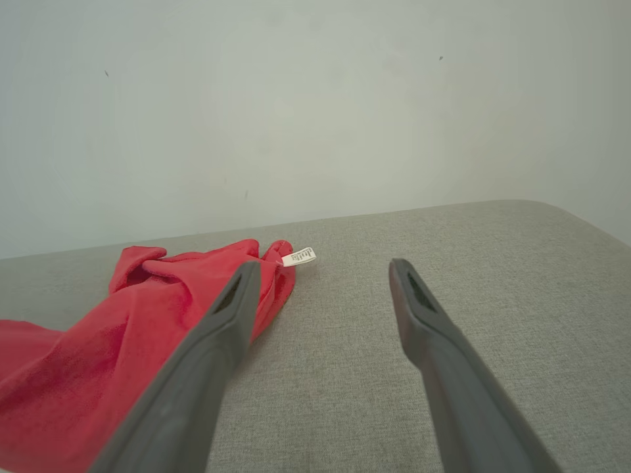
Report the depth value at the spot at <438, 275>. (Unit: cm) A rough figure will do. 31
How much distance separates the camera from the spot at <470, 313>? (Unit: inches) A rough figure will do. 10
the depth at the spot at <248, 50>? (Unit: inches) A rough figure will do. 21
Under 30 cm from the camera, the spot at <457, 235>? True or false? false
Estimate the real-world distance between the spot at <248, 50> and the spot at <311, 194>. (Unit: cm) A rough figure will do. 27
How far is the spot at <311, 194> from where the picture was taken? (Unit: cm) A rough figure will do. 65
